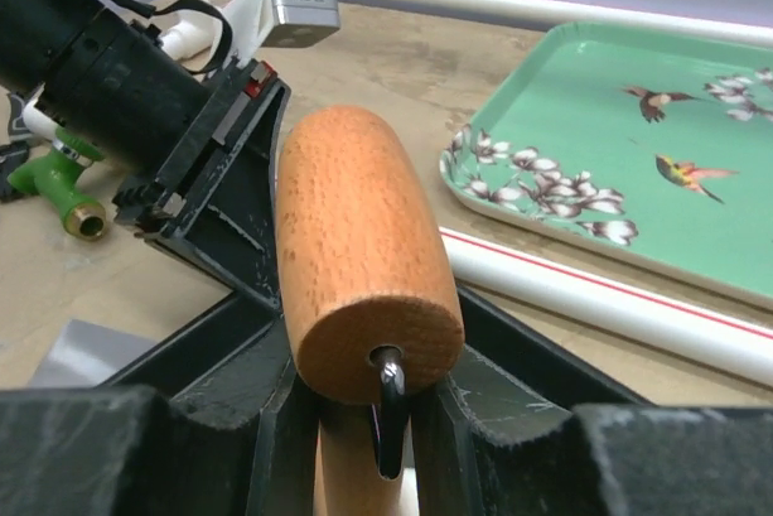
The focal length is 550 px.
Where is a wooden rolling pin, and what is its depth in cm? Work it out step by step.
Pixel: (366, 276)
Edge pixels: (287, 323), (456, 294)
Apparent size = √((456 - 287)² + (323 - 294)²) = 171 px
Actual size ≈ 2.7 cm
Distance from the camera = focal length × actual size / apparent size = 550 × 2.7 / 171 = 8.7 cm
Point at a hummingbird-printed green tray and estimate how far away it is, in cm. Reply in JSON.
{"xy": [685, 153], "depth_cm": 39.1}
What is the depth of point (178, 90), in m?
0.25
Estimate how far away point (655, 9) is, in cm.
53.9
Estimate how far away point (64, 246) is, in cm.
36.5
